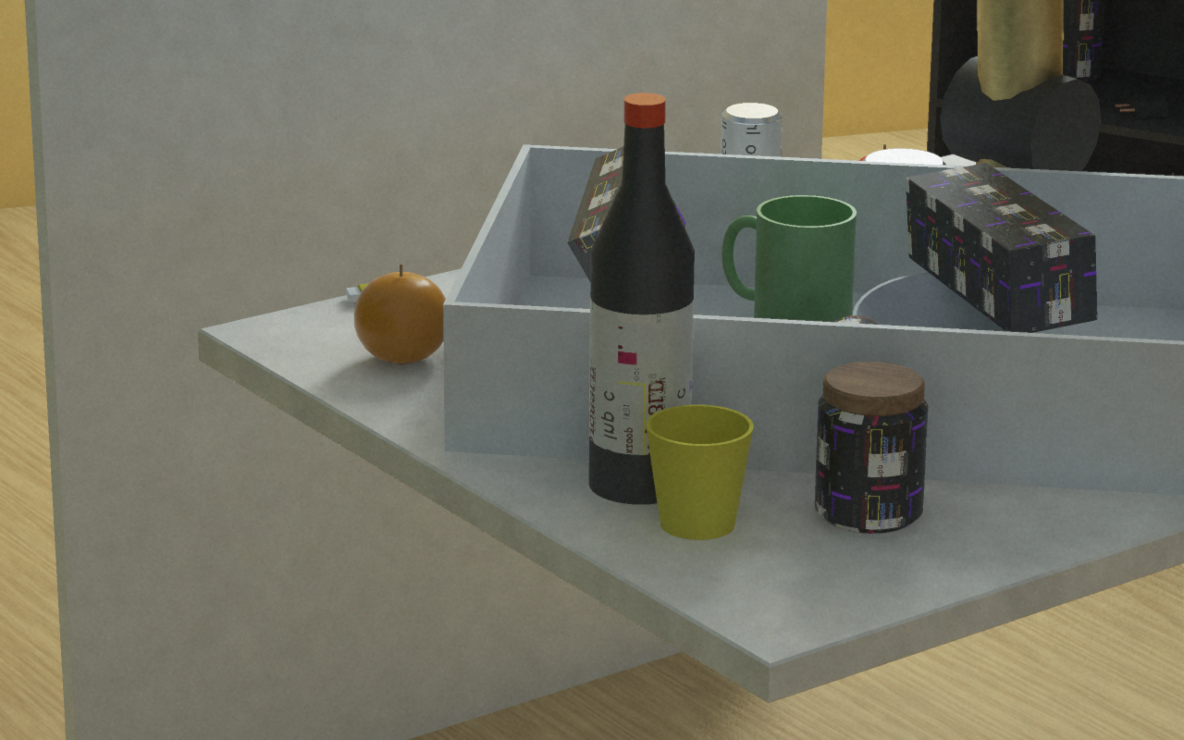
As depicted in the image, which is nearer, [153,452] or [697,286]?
[697,286]

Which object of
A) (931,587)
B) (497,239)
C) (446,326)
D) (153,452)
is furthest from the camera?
(153,452)

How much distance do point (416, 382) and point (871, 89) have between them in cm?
271.5

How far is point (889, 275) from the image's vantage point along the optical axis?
289.2 centimetres

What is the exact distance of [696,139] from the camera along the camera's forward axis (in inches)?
134.23

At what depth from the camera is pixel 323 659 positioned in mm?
3328

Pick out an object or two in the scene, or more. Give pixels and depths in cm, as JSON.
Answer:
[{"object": "jar", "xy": [871, 447], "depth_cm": 240.8}, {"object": "bottle", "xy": [637, 312], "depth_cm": 242.8}]

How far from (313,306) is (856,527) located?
24.95 inches

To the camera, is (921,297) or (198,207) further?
(198,207)

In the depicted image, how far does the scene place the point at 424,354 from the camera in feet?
8.942

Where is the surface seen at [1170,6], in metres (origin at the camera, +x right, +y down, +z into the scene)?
(0.731, -0.458, 4.241)

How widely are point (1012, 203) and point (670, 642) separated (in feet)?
1.799

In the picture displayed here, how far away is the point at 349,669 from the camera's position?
3.352 m

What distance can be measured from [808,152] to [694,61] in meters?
0.197

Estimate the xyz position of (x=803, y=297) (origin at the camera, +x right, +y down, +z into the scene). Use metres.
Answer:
(0.173, -0.059, 2.752)

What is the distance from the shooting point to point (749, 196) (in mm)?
2883

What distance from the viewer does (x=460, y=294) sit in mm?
2563

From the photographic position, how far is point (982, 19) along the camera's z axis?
9.466 feet
